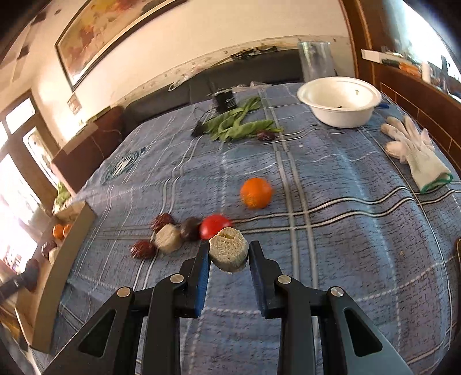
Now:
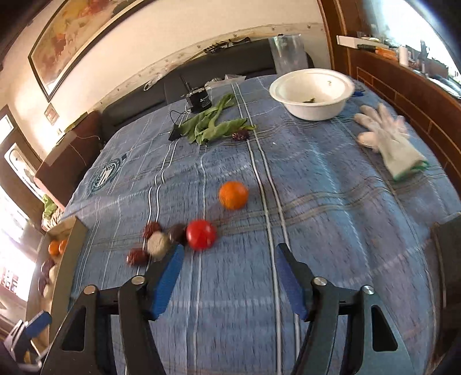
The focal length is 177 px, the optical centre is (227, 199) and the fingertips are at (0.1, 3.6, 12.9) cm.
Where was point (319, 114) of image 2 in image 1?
[347, 121]
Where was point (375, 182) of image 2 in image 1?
[403, 192]
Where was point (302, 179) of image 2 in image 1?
[330, 182]
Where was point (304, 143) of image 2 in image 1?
[332, 147]
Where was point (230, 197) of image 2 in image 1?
[252, 195]
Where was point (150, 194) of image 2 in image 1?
[165, 186]
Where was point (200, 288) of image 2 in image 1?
[209, 291]
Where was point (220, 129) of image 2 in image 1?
[245, 128]
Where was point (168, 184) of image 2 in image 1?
[186, 178]
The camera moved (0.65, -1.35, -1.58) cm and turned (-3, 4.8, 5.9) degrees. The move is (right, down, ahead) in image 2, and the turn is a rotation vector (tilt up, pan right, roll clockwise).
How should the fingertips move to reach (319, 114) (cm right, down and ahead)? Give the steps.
Match in image 1: (347, 121)
Lens distortion: too large to triangulate
Estimated depth ≈ 22.4 cm
Right of the camera ≈ 14.2 cm
Down from the camera ≈ -13.1 cm
Offset = (right, down, depth) - fingertips = (14.2, -13.1, 22.4) - (0.1, 3.6, 12.9) = (14.1, -16.7, 9.5) cm
Between the fingers? no
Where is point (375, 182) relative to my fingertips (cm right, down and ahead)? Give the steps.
Match in image 1: (403, 192)
Lens distortion: too large to triangulate
Estimated depth ≈ 14.0 cm
Right of the camera ≈ 15.9 cm
Down from the camera ≈ -1.8 cm
Offset = (right, down, depth) - fingertips = (15.9, -1.8, 14.0) - (0.1, 3.6, 12.9) = (15.8, -5.4, 1.1) cm
Between the fingers? no
